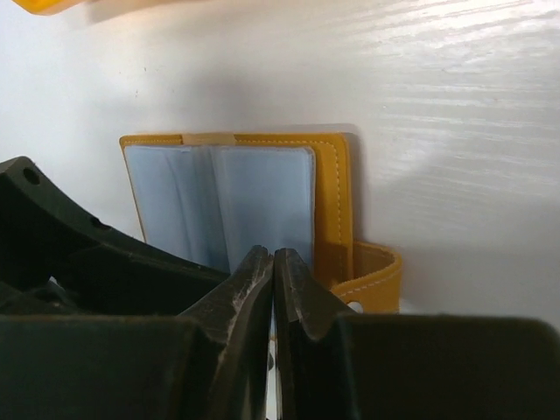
The point at (180, 354) lies at roughly thirty-nine millimetres from the camera.
In this image, the depth of the point at (298, 175) is roughly one hundred fifty-five millimetres.
Measured from the camera, the point at (364, 292) is one hundred thirty-three millimetres away.
